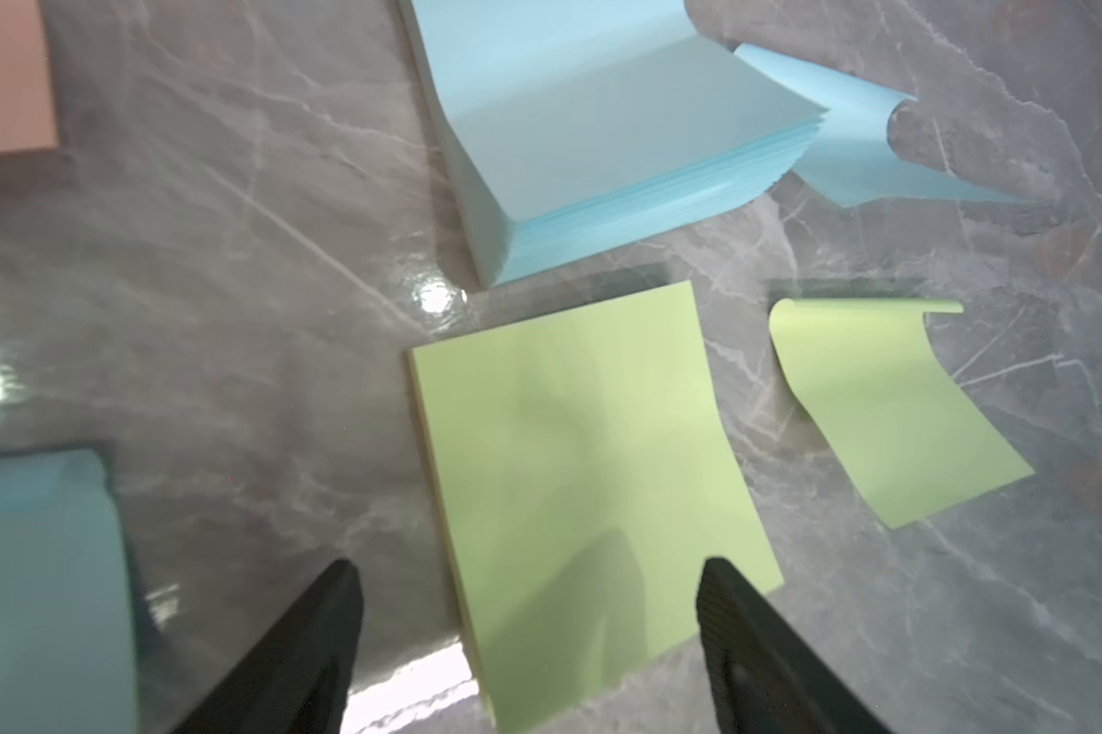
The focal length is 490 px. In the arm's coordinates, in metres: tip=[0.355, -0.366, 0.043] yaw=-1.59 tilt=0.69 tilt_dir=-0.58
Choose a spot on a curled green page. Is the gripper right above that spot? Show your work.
Curled green page: pixel (888, 409)
Going straight down, the gripper lands at: (511, 562)
Offset right in the picture ≈ 0.128 m
Offset up in the picture ≈ 0.025 m
Picture right, in the arm's axes = (cos(yaw), sin(yaw)) = (cos(-1.59), sin(-1.59)) = (-0.019, -1.000)
Picture up, in the arm's axes = (-sin(yaw), cos(yaw)) = (1.000, -0.019)
Move = offset right * picture right + offset up * picture up = 0.128 * (-0.019, -1.000) + 0.025 * (1.000, -0.019) = (0.023, -0.128) m
Target = tip + move = (0.355, -0.366) + (0.023, -0.128) = (0.378, -0.494) m
Distance to move = sqrt(0.023^2 + (-0.128)^2) = 0.130 m
Lined up (within 0.02 m)? 0.130 >= 0.02, so no
